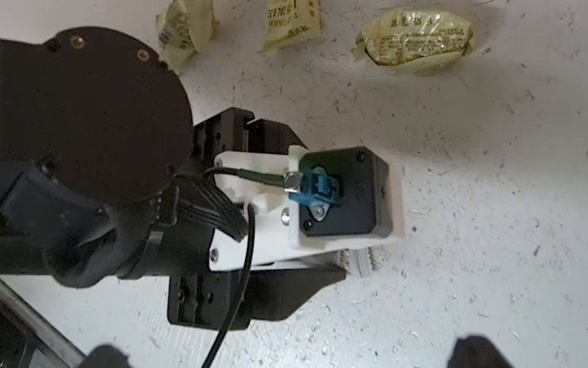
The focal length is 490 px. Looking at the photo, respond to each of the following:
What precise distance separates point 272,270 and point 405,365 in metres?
0.117

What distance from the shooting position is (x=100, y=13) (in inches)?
18.75

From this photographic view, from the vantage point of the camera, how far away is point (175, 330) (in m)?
0.381

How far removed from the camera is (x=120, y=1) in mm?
465

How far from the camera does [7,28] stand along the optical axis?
1.814 ft

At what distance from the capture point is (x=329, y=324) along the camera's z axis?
1.072ft

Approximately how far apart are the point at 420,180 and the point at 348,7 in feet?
0.424

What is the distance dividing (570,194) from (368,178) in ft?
0.461

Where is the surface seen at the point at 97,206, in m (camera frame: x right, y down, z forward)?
(-0.060, 0.006, 0.151)

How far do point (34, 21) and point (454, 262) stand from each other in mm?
502

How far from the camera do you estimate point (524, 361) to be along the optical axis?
0.906ft

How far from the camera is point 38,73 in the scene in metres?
0.148

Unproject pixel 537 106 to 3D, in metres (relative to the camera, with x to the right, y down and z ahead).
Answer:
(0.139, -0.043, 0.282)

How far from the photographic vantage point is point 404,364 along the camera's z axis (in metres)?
0.303

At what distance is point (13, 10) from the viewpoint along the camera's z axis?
555 millimetres

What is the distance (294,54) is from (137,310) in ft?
0.736

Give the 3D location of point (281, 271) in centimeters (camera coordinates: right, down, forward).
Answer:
(-0.6, 3.5, 23.2)

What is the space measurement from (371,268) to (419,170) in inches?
2.51
